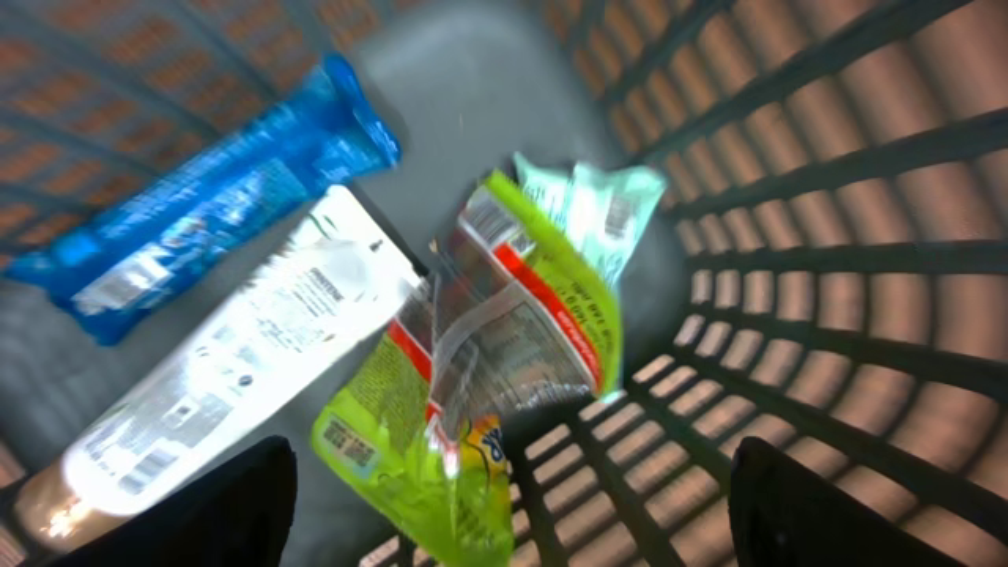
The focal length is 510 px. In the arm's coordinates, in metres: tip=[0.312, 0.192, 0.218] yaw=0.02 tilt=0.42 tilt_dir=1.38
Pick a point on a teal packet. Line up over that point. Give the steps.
Teal packet: pixel (596, 202)
Going straight down, the gripper lands at: (476, 349)
Error right in the picture ≈ 0.063 m
Error up in the picture ≈ 0.070 m
Picture right, in the arm's axes = (cos(yaw), sin(yaw)) = (cos(0.02), sin(0.02)) = (1.000, 0.020)
Picture up, in the arm's axes = (-sin(yaw), cos(yaw)) = (-0.020, 1.000)
Move = error right × picture right + error up × picture up = 0.063 × (1.000, 0.020) + 0.070 × (-0.020, 1.000) = (0.062, 0.071) m
New position = tip + move = (0.312, 0.192) + (0.062, 0.071) = (0.374, 0.263) m
Length of the move = √(0.062² + 0.071²) = 0.094 m
Lined up before moving (within 0.02 m)? 0.094 ≥ 0.02, so no
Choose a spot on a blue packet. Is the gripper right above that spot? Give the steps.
Blue packet: pixel (120, 265)
Going straight down, the gripper lands at: (476, 349)
Error right in the picture ≈ -0.173 m
Error up in the picture ≈ 0.034 m
Picture right, in the arm's axes = (cos(yaw), sin(yaw)) = (cos(0.02), sin(0.02)) = (1.000, 0.020)
Picture up, in the arm's axes = (-sin(yaw), cos(yaw)) = (-0.020, 1.000)
Move = error right × picture right + error up × picture up = -0.173 × (1.000, 0.020) + 0.034 × (-0.020, 1.000) = (-0.174, 0.031) m
New position = tip + move = (0.312, 0.192) + (-0.174, 0.031) = (0.138, 0.223) m
Length of the move = √((-0.174)² + 0.031²) = 0.177 m
Lined up (within 0.02 m)? 0.177 ≥ 0.02, so no
